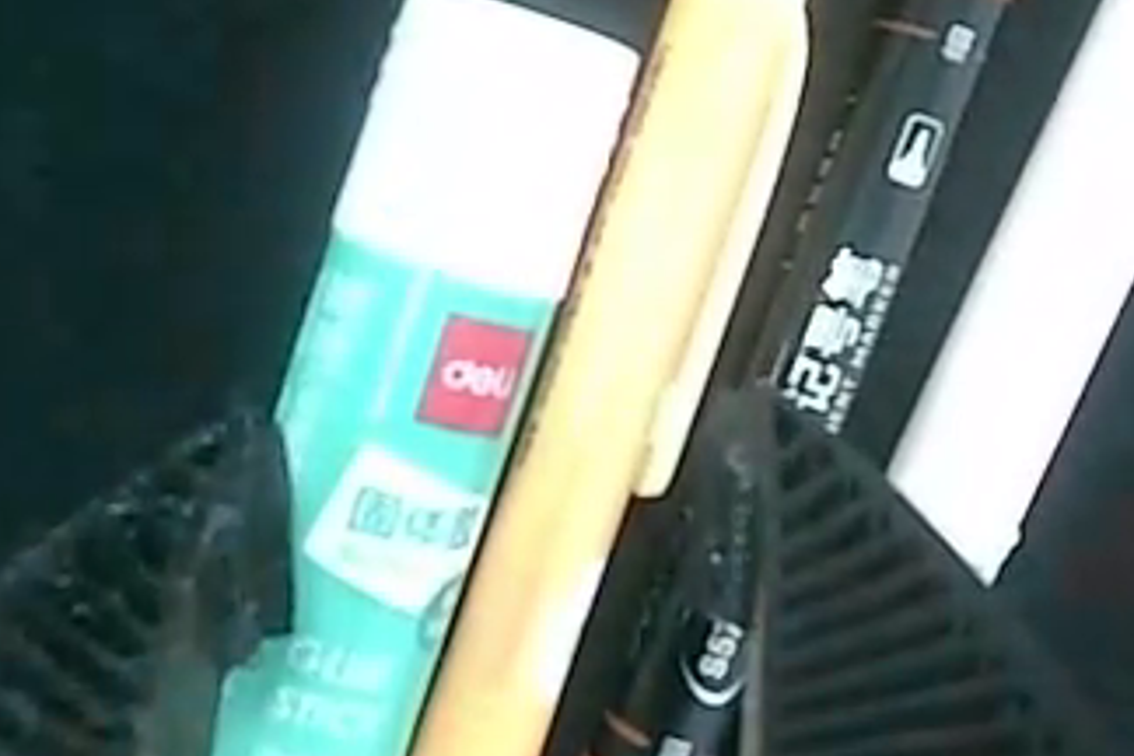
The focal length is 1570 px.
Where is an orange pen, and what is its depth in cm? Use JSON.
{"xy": [645, 414], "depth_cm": 13.1}
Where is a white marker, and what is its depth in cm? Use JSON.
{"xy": [1107, 197], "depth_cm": 13.3}
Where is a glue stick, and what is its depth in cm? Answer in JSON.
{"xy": [411, 484], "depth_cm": 12.2}
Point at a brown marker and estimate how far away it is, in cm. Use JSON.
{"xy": [943, 61], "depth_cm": 13.4}
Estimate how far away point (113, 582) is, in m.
0.112
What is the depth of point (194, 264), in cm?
13.6
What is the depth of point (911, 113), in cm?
13.4
